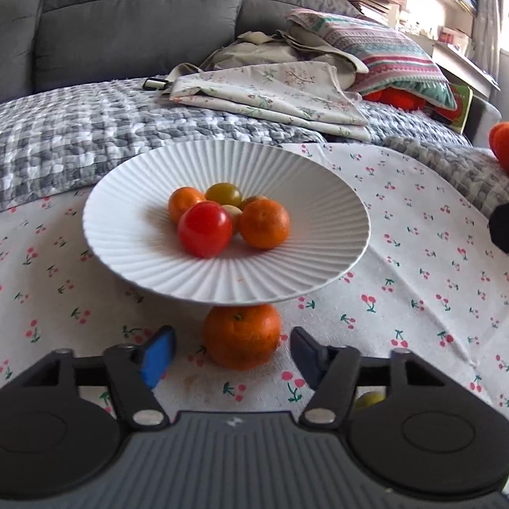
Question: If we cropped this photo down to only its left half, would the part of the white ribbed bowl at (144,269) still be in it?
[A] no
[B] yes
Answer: [B] yes

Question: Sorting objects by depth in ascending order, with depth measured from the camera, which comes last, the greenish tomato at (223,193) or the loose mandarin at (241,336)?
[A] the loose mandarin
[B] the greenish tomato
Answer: [B] the greenish tomato

